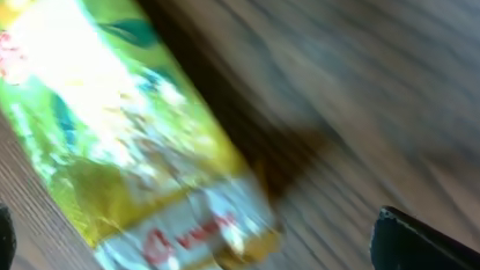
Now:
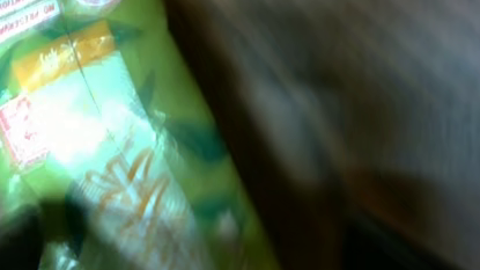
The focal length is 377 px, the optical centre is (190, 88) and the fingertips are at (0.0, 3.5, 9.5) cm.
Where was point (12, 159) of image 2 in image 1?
[10, 84]
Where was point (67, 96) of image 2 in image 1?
[36, 22]
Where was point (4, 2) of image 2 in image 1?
out of view
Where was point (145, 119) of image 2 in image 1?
[95, 25]
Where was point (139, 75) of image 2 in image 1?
out of view
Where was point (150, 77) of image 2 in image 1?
out of view
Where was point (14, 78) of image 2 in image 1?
out of view
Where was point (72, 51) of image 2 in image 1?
out of view
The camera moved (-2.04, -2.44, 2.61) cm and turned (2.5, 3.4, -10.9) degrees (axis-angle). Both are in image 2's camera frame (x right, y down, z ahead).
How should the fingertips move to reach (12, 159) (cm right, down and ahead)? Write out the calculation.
Match in image 1: (10, 84)
Lens distortion: small
Corrected for the turn = (10, 84) rotated by (-2.5, -3.4, 10.9) degrees = (-15, 63)
Shift in y = 63 - 159 = -96 px
Pixels from centre = 63 - 88 = -25 px
Depth = (focal length * move down - pixels from centre * move ahead) / shift = (377 * (-2.44) - (-25) * 2.61) / (-96) = (-919.88 - (-65.25)) / (-96) = -854.63 / (-96) = 8.9 cm
Right of the camera = (x - centre x) * depth / focal length = (12 - 190) * 8.9 / 377 = -4.2 cm
Down from the camera = (y - centre y) * depth / focal length = (159 - 88) * 8.9 / 377 = 1.7 cm
From the fingertips = (right, down, depth) - fingertips = (-4.2, 1.7, 8.9) - (0.0, 3.5, 9.5) = (-4.2, -1.8, -0.6) cm
Would closing now pinch that exact spot? no
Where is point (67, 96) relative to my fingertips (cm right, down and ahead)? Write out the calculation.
Match in image 1: (36, 22)
Lens distortion: small
Corrected for the turn = (36, 22) rotated by (-2.5, -3.4, 10.9) degrees = (25, 7)
Shift in y = 7 - 96 = -89 px
Pixels from centre = 7 - 88 = -81 px
Depth = (focal length * move down - pixels from centre * move ahead) / shift = (377 * (-2.44) - (-81) * 2.61) / (-89) = (-919.88 - (-211.41)) / (-89) = -708.47 / (-89) = 8.0 cm
Right of the camera = (x - centre x) * depth / focal length = (67 - 190) * 8.0 / 377 = -2.6 cm
Down from the camera = (y - centre y) * depth / focal length = (96 - 88) * 8.0 / 377 = 0.2 cm
From the fingertips = (right, down, depth) - fingertips = (-2.6, 0.2, 8.0) - (0.0, 3.5, 9.5) = (-2.6, -3.3, -1.5) cm
Would closing now pinch that exact spot? no
